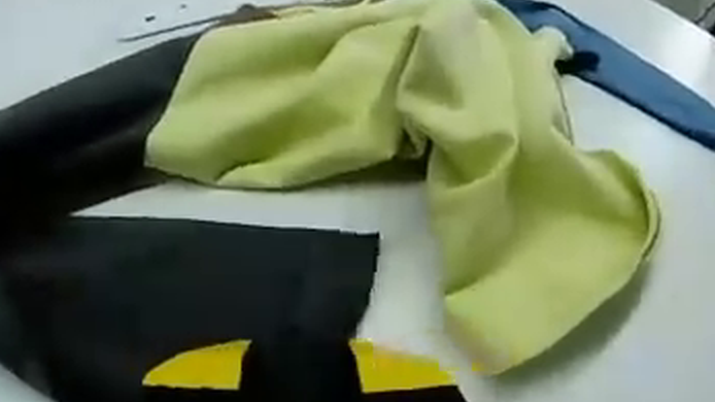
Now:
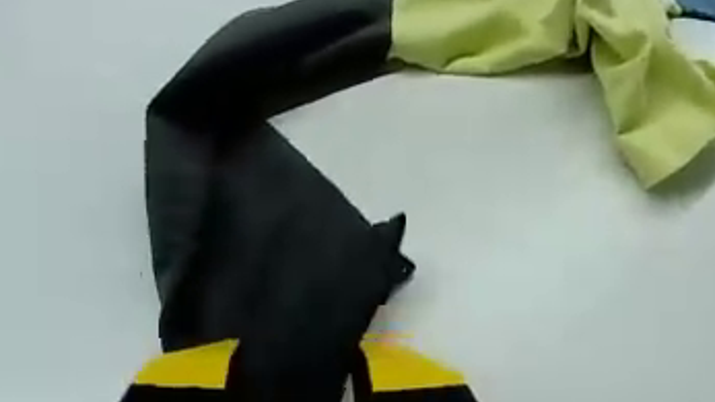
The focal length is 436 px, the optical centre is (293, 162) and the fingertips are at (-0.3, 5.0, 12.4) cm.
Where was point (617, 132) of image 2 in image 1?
[447, 290]
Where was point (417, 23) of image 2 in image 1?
[187, 121]
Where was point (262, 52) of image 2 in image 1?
[7, 151]
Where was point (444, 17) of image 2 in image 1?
[230, 109]
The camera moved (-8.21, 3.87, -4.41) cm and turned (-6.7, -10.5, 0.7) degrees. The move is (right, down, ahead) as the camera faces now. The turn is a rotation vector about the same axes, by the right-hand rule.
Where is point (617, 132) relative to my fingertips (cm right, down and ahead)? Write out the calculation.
Same point in image 1: (447, 290)
Lens distortion: too large to triangulate
Estimated depth ≈ 16.3 cm
Right of the camera ≈ 15.2 cm
Down from the camera ≈ -1.4 cm
Offset = (right, down, depth) − fingertips = (15.2, -1.4, 16.3) − (-0.3, 5.0, 12.4) = (15.5, -6.4, 3.9) cm
Between the fingers? no
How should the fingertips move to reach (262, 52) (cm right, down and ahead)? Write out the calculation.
Same point in image 1: (7, 151)
Lens distortion: too large to triangulate
Estimated depth ≈ 20.9 cm
Right of the camera = (x − centre x) × depth ÷ focal length = (262 − 293) × 20.9 ÷ 436 = -1.5 cm
Down from the camera = (y − centre y) × depth ÷ focal length = (52 − 162) × 20.9 ÷ 436 = -5.3 cm
Offset = (right, down, depth) − fingertips = (-1.5, -5.3, 20.9) − (-0.3, 5.0, 12.4) = (-1.2, -10.3, 8.5) cm
Between the fingers? no
